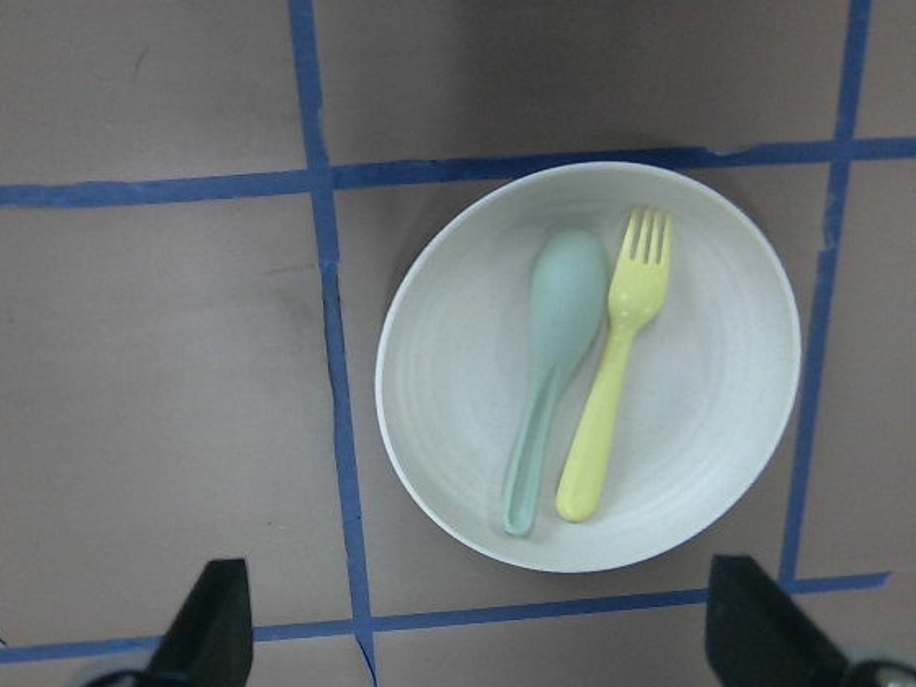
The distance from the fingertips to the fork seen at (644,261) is 8.9 inches.
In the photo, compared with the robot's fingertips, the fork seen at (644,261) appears higher.
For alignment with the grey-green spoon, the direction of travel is right.
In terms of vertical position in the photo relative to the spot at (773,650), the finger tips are further up.
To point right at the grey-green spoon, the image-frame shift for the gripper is up.
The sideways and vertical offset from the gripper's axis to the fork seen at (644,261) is 3.3 inches to the right and 2.2 inches up.
